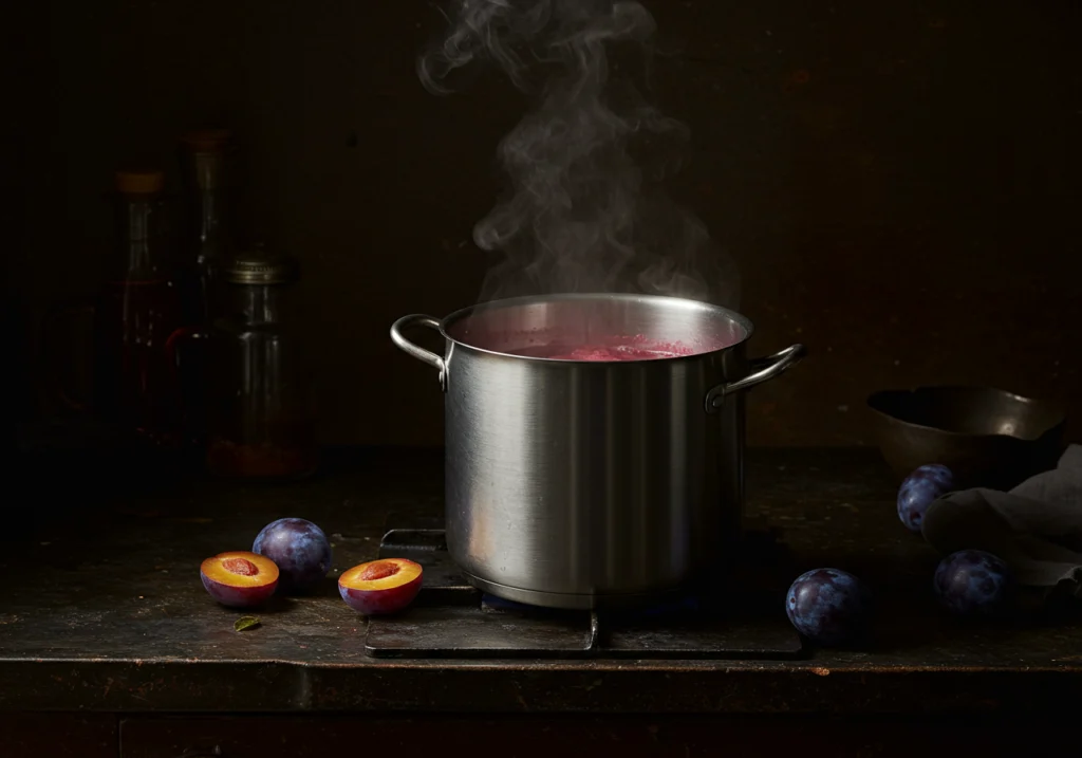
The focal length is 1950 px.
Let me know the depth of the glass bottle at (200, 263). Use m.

roughly 1.515 meters

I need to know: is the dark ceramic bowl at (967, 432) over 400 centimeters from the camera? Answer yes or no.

no

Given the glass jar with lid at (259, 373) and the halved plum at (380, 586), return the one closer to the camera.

the halved plum

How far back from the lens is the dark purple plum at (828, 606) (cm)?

roughly 116.9 centimeters

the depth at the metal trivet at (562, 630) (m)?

roughly 1.197 meters

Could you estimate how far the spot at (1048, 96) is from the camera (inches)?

roughly 60.8 inches

